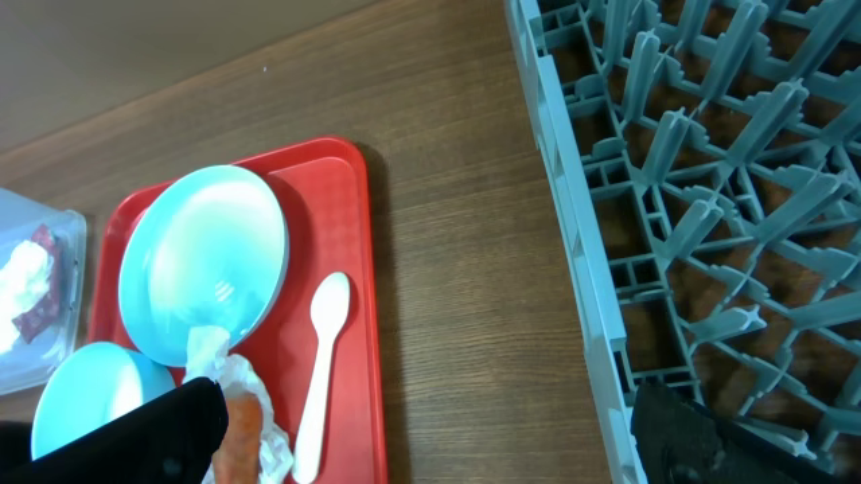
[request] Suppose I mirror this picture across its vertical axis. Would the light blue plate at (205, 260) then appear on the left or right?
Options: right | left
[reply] right
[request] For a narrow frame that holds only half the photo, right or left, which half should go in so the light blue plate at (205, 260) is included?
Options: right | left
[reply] left
